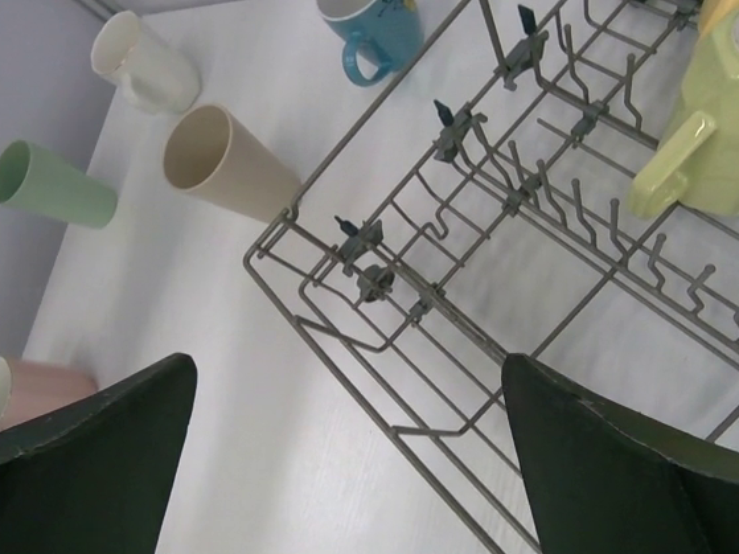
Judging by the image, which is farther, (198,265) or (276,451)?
(198,265)

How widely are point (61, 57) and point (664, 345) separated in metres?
0.874

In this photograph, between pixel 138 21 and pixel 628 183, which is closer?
pixel 628 183

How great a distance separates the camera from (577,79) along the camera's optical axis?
402mm

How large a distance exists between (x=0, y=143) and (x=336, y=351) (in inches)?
23.80

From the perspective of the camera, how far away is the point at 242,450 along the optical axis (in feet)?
1.664

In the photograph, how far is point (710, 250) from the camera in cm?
36.2

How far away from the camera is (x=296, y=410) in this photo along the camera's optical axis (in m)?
0.490

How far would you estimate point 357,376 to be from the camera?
47.0cm

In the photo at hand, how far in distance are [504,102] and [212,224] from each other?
0.352 metres

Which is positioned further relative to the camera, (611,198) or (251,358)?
(251,358)

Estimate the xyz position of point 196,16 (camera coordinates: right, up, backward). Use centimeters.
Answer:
(-24.9, 37.3, -74.3)

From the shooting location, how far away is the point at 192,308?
59.2 cm

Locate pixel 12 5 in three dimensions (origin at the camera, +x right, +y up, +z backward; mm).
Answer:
(-494, 375, -712)

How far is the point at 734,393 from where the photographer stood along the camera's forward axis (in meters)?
0.337

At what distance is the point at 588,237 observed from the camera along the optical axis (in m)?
0.404

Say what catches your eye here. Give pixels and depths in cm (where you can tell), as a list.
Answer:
- lime mug (731, 117): 26.3 cm
- grey wire dish rack (467, 222)
- pink cup (15, 389): 54.2 cm

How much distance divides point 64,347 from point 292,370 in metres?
0.386
